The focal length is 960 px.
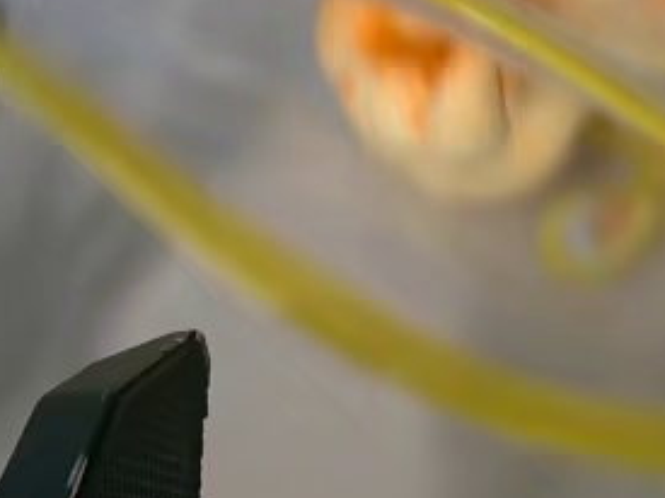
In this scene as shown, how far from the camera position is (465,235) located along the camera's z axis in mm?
165

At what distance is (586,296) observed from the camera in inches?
5.87

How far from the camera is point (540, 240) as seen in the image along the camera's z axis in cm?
15.8

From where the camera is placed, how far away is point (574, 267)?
153 mm

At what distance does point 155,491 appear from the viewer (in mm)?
82

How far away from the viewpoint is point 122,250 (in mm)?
222

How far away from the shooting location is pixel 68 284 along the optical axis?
0.23 meters

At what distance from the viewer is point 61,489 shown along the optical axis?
6.8 cm

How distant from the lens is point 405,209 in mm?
174
